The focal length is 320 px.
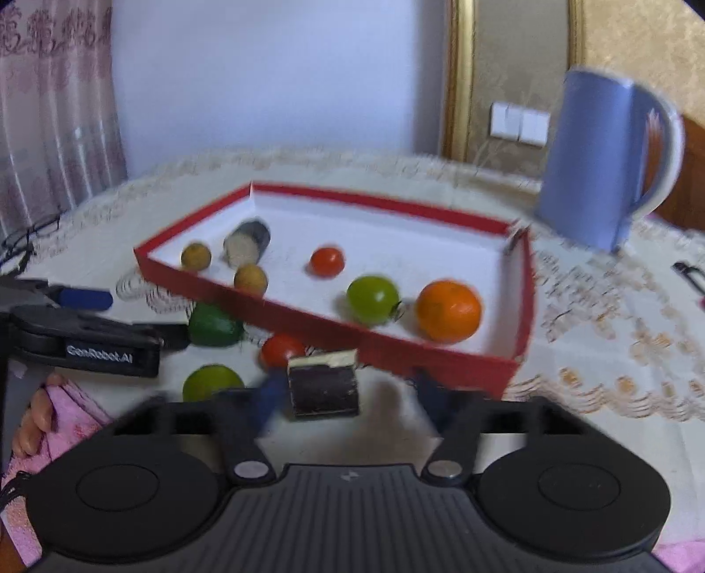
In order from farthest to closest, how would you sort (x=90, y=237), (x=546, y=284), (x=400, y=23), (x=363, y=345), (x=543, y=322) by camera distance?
(x=400, y=23)
(x=90, y=237)
(x=546, y=284)
(x=543, y=322)
(x=363, y=345)

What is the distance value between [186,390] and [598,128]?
0.454 m

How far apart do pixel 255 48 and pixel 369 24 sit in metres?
0.355

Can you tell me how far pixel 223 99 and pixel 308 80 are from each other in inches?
11.41

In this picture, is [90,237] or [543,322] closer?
[543,322]

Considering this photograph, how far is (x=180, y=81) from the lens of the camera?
2.783 feet

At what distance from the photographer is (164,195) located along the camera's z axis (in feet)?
1.570

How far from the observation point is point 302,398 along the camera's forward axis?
0.147 metres

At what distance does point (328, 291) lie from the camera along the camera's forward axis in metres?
0.251

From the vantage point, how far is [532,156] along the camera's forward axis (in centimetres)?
75.5

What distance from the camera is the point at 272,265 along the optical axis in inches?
11.05

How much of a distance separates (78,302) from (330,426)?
0.222m

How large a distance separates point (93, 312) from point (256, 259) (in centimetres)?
15.4

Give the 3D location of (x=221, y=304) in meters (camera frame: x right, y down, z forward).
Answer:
(-0.086, 0.008, 0.215)

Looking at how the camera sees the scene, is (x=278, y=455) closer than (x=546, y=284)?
Yes

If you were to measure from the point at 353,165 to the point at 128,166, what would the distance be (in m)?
1.062

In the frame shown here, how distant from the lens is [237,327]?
20.1 cm

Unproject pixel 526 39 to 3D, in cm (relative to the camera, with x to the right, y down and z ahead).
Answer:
(46.9, -66.7, 57.7)

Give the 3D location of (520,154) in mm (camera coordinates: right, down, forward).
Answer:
(474, -382, 759)

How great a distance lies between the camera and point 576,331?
21.0 centimetres

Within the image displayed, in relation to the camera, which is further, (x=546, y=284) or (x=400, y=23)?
(x=400, y=23)

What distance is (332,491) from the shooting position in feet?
0.166

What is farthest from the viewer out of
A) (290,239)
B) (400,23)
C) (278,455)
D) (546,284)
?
(400,23)
